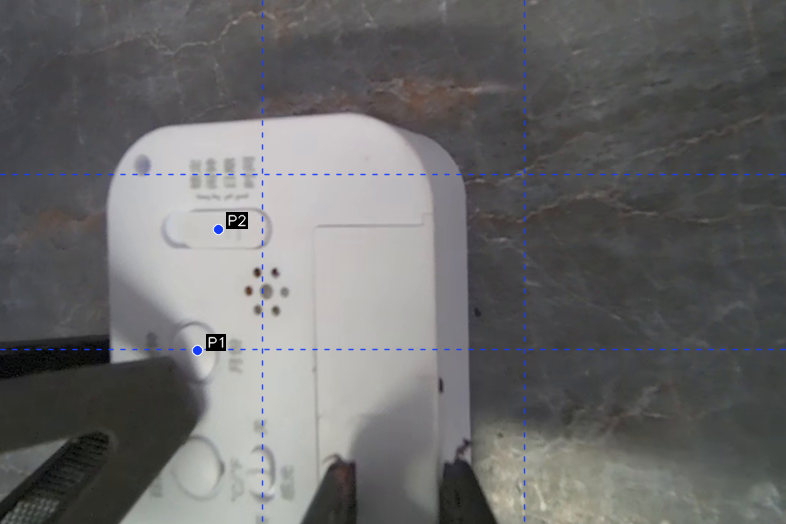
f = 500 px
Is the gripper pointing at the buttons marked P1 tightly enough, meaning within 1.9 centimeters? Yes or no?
No
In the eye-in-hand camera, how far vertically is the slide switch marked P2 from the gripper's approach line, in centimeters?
4 centimeters up
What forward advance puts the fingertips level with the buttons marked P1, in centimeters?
2 centimeters
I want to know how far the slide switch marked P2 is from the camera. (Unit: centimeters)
10 centimeters
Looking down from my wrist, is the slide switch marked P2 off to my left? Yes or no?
Yes
